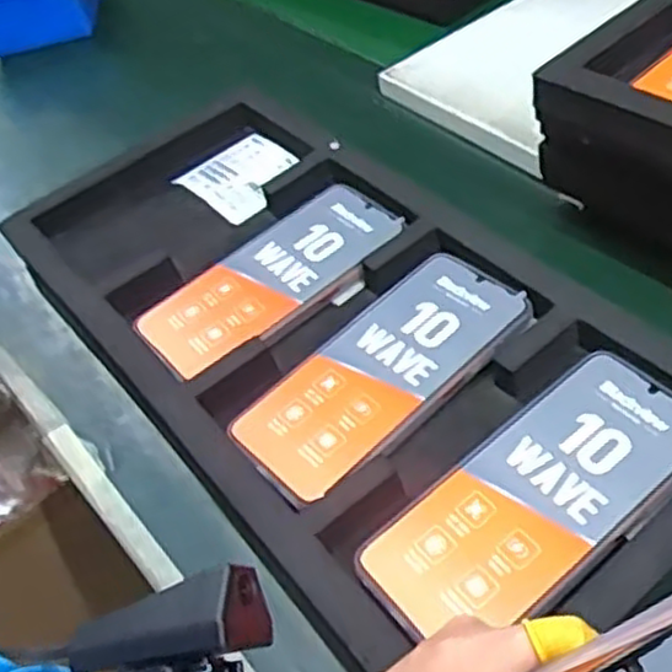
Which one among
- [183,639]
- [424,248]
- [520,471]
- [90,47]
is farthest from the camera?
[90,47]

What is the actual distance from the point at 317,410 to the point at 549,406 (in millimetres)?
124

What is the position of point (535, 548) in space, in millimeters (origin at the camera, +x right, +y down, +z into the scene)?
(89, 95, 369)

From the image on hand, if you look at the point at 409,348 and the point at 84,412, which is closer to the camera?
the point at 409,348

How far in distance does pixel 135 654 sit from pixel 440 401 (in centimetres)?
20.3

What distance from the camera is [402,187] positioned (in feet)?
1.861

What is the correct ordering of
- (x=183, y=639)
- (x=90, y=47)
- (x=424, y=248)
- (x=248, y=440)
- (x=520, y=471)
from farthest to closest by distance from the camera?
1. (x=90, y=47)
2. (x=424, y=248)
3. (x=248, y=440)
4. (x=520, y=471)
5. (x=183, y=639)

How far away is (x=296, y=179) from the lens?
0.587 meters

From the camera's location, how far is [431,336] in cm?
46.9

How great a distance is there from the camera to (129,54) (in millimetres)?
838

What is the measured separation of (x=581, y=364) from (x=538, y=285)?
2.28 inches

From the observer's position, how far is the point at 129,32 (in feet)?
2.842

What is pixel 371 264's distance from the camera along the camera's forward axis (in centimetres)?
51.1

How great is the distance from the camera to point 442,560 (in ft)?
1.238

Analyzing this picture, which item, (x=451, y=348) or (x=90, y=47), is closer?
(x=451, y=348)

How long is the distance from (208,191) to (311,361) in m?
0.215

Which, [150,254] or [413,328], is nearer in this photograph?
[413,328]

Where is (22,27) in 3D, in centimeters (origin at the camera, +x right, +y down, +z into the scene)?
(-31.1, -30.8, 85.4)

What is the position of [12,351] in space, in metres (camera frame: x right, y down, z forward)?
(-0.217, 0.011, 0.581)

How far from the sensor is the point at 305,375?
0.468 metres

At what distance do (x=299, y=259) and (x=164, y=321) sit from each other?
93 millimetres

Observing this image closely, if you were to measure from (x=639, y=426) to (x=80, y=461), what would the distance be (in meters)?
0.311

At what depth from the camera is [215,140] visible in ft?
2.133
